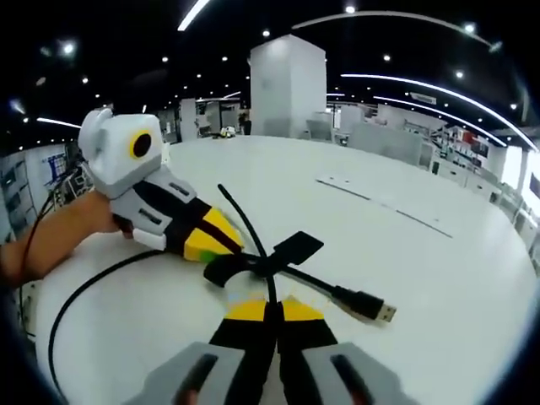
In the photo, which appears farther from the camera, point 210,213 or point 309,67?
point 309,67

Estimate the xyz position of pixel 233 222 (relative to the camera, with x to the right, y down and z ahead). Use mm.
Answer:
(-49, 10, 224)

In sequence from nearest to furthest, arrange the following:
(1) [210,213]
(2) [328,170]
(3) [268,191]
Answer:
(1) [210,213], (3) [268,191], (2) [328,170]

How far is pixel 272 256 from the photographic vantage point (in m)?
0.17

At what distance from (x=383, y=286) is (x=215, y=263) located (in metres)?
0.14

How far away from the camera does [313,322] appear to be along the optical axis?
7.3cm

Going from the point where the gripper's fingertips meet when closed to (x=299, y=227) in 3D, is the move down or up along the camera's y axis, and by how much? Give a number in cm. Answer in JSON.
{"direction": "up", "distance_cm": 4.0}

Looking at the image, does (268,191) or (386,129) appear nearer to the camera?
(268,191)

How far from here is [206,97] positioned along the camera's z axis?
516.8cm

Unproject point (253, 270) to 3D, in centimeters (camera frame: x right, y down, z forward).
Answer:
(-1.6, 4.8, 14.9)

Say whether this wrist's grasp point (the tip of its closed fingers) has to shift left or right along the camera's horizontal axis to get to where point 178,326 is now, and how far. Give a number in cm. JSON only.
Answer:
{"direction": "left", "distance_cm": 8.1}

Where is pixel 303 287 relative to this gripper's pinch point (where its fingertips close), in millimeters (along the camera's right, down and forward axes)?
(15, 5, 9)

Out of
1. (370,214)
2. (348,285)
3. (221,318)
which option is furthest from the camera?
(370,214)

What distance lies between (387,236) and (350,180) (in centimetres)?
20.1

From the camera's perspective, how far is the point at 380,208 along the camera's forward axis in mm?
253

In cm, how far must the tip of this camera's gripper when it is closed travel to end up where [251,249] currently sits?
6.4

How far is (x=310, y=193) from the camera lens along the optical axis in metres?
0.30

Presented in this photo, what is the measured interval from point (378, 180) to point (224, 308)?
1.407ft

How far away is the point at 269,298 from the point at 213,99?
23.713ft

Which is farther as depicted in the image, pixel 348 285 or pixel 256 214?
pixel 256 214

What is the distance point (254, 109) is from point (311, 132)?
127.4cm

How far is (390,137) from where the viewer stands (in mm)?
739

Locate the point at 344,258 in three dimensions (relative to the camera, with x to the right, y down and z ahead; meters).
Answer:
(0.073, 0.044, 0.164)

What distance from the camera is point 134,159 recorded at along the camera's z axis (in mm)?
108

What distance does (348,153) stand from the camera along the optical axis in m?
0.69

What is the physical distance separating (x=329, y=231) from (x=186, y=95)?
691.8 cm

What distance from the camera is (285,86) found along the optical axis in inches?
88.29
